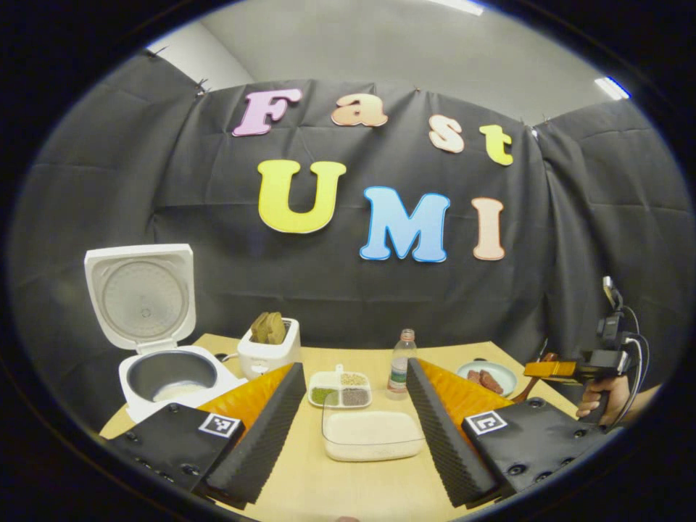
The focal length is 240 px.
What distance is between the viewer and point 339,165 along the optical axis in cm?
85.4

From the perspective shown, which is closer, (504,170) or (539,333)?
(539,333)

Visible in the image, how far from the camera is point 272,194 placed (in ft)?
2.785

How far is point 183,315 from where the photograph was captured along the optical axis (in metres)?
0.441

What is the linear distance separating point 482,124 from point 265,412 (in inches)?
51.63

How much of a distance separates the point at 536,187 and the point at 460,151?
450mm

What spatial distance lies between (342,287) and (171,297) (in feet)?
2.056

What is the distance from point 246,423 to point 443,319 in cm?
98.3

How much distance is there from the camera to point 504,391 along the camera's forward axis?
0.458 metres

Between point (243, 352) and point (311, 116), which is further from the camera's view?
point (311, 116)

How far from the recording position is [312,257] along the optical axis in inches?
34.86

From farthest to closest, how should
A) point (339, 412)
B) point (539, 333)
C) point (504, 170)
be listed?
1. point (504, 170)
2. point (539, 333)
3. point (339, 412)

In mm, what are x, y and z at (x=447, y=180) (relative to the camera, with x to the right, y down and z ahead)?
(416, -385, 854)

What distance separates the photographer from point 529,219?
82.8 centimetres

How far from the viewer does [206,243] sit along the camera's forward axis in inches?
32.78

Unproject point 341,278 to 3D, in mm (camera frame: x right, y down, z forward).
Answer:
(-27, 76, 900)

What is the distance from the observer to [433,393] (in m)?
0.091

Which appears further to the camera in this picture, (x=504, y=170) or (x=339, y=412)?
(x=504, y=170)

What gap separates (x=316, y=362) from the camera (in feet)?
2.359

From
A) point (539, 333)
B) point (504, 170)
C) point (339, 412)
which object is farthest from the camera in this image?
point (504, 170)

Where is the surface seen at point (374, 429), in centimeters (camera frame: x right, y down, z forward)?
(5.6, 43.1, 38.7)

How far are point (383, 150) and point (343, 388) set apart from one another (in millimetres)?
993

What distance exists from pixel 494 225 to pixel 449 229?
0.718 ft
